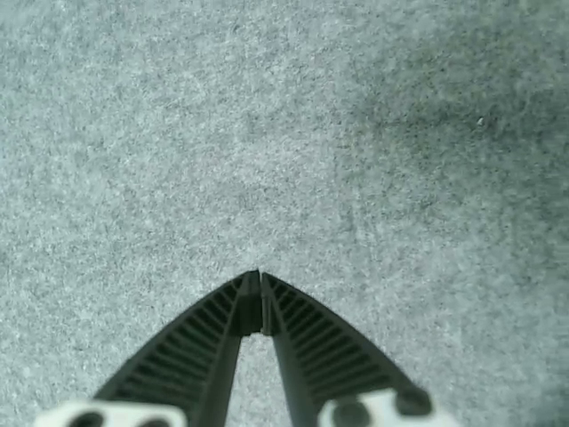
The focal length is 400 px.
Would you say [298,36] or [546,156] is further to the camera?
[298,36]

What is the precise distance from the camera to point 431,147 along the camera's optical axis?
224mm

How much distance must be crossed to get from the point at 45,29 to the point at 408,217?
284mm

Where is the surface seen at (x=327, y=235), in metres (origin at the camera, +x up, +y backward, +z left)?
(-0.013, -0.243, -0.027)

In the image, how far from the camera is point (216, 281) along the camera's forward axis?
0.267 meters

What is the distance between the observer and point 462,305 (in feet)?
0.739

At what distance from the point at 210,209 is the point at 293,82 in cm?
9.6

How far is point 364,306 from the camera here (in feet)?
0.790

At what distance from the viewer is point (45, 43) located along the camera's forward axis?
0.290 metres

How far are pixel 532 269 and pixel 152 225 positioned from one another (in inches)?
9.15

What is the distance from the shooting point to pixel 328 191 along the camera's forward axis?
0.792 ft

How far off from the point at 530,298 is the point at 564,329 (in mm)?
23

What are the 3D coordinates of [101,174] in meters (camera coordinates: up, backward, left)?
(0.028, -0.284, 0.128)

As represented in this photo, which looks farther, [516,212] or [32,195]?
[32,195]

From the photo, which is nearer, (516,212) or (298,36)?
(516,212)

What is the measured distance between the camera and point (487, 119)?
21.5cm

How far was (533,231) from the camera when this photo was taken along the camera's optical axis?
0.700 ft

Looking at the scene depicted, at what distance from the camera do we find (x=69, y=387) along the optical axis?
0.307m

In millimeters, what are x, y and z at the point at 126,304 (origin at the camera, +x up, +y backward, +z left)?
(-65, -288, 112)

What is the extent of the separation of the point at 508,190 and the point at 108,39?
10.60 inches

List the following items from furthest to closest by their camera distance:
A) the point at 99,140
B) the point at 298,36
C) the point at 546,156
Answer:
1. the point at 99,140
2. the point at 298,36
3. the point at 546,156

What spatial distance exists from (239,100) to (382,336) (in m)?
0.168

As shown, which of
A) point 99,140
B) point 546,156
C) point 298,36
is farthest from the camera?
point 99,140
